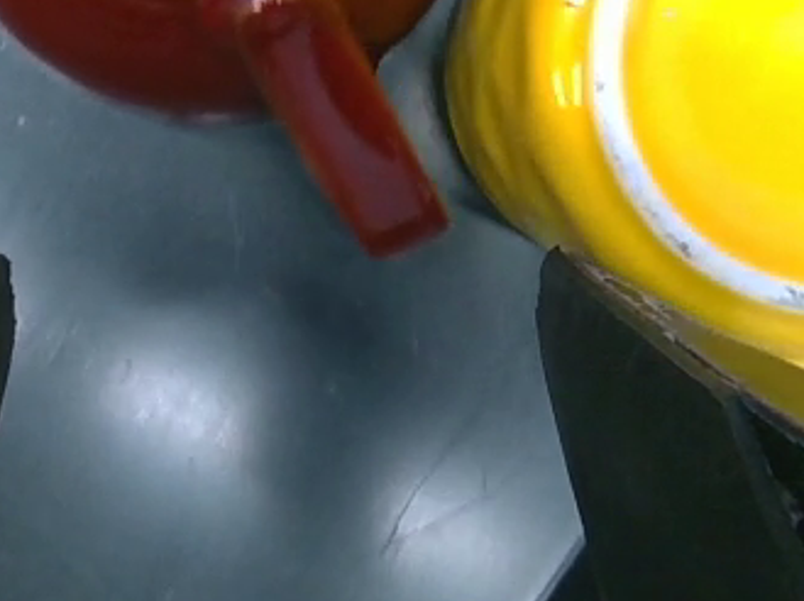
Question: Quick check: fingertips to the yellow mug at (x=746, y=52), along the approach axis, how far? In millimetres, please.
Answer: 9 millimeters more.

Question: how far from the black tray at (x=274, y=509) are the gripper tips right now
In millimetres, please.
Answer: roughly 96 millimeters

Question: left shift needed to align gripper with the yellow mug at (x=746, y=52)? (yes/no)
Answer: No.

